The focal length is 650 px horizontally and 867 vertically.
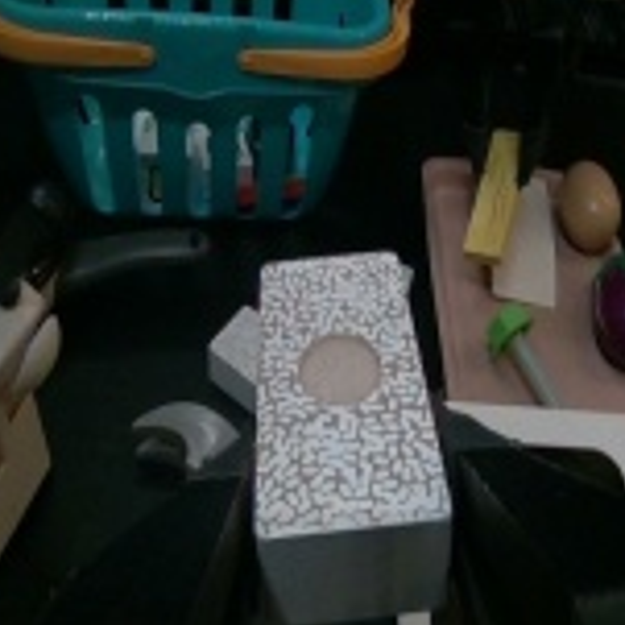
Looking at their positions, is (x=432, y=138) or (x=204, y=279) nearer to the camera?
(x=204, y=279)

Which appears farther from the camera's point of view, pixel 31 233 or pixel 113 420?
pixel 113 420

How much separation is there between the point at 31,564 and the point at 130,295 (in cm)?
15.1

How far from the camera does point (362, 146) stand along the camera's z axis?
1.813 ft

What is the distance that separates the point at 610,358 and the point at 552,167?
0.182 metres

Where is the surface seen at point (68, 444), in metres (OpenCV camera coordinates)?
(-0.136, 0.055, 0.363)

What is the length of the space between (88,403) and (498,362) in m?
0.258

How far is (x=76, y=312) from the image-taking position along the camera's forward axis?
1.373 feet

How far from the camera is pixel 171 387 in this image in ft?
1.287

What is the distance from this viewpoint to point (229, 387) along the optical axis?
0.387 m

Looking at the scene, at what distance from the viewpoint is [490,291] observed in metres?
0.464

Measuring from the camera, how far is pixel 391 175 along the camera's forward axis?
1.752 feet

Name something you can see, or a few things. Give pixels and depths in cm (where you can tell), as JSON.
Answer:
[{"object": "white speckled box", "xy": [345, 428]}, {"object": "small brown egg", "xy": [589, 204], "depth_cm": 48.5}, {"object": "plate", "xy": [569, 395]}]

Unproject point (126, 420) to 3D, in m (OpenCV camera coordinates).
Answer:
(-0.107, 0.047, 0.376)

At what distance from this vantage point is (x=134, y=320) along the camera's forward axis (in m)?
0.420

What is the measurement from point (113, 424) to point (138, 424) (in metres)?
0.034

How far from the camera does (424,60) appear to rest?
64.8 centimetres
